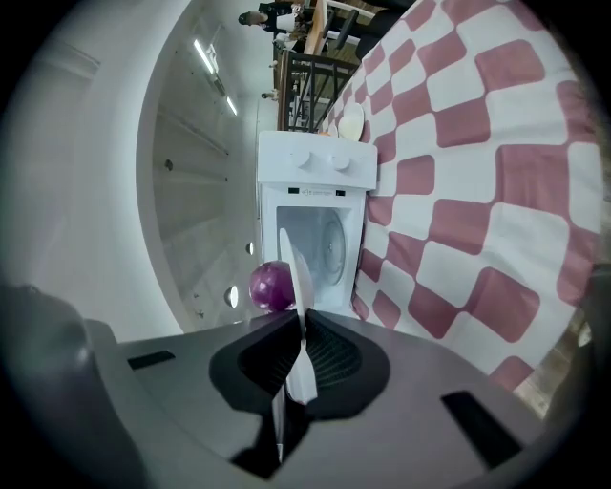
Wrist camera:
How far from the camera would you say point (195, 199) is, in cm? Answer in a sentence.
From the viewpoint of this photo, point (195, 199) is 273.2 centimetres away.

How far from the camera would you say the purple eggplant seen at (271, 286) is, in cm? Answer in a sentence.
From the viewpoint of this photo, the purple eggplant seen at (271, 286) is 10.9 centimetres away.

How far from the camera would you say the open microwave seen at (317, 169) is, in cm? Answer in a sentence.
From the viewpoint of this photo, the open microwave seen at (317, 169) is 25.3 centimetres away.

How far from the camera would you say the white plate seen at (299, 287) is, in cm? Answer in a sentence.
From the viewpoint of this photo, the white plate seen at (299, 287) is 10.4 centimetres away.

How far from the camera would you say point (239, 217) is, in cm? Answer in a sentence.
From the viewpoint of this photo, point (239, 217) is 464.4 centimetres away.

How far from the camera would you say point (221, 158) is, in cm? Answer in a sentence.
From the viewpoint of this photo, point (221, 158) is 360.9 centimetres away.

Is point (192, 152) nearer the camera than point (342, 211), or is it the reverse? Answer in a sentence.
Of point (192, 152) and point (342, 211), the lower depth value goes to point (342, 211).

